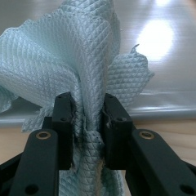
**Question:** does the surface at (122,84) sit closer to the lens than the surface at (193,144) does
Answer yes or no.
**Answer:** Yes.

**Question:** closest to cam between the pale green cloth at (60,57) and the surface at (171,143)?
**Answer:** The pale green cloth at (60,57).

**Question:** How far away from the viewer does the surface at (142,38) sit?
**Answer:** Approx. 7.1 inches.

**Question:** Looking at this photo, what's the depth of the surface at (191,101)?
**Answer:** Approx. 5.7 inches.

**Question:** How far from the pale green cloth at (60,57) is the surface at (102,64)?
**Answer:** Approx. 0.9 inches.

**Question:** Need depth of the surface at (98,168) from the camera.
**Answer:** Approx. 3.1 inches.

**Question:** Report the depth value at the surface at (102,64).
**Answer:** Approx. 3.3 inches.

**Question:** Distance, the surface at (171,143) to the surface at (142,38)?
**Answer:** Approx. 4.1 inches.

